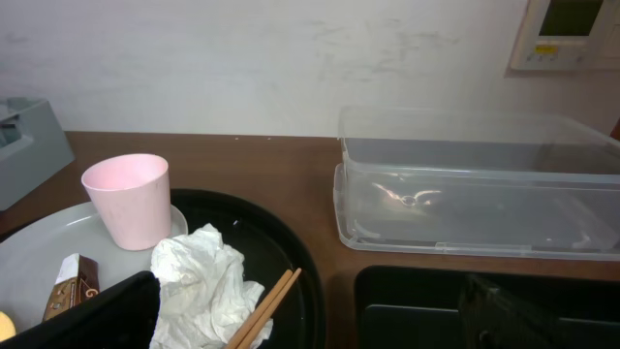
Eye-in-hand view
**Which way must the camera pan, right or left, for the pink cup to arrive at the middle of the frame?**
left

**If only the right half of the picture were kept, would the part of the grey-white plate near (70, 233) be cropped out?**
yes

**If the pink cup were knocked straight sideways toward the closer of the photo's left and right edges, which edge would it head for, right or left?**
left

